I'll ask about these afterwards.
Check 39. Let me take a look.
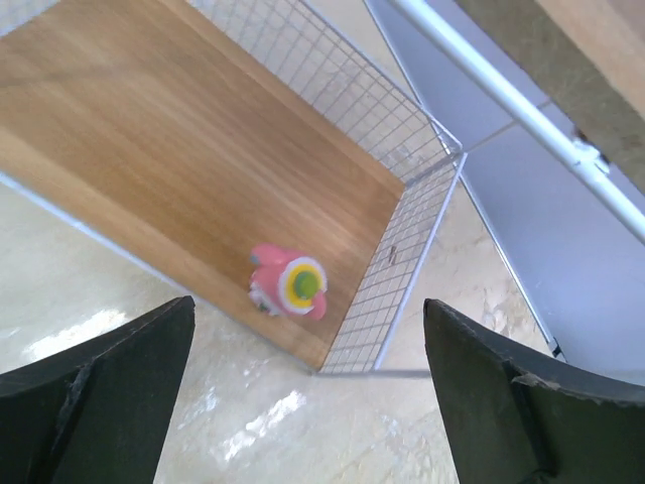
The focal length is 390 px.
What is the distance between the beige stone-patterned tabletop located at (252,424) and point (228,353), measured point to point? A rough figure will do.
5 centimetres
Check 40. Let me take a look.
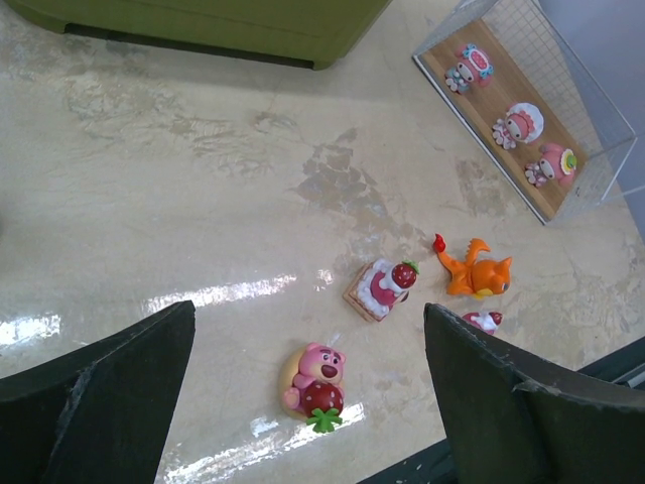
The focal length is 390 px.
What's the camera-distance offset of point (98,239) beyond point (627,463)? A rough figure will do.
24 centimetres
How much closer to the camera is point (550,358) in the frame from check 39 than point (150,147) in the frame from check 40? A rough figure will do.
24 centimetres
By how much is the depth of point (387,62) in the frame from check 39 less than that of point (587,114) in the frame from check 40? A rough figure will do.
19 centimetres
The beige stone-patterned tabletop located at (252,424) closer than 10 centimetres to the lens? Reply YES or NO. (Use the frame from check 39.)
NO
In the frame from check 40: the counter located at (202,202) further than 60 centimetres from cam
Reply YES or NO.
NO
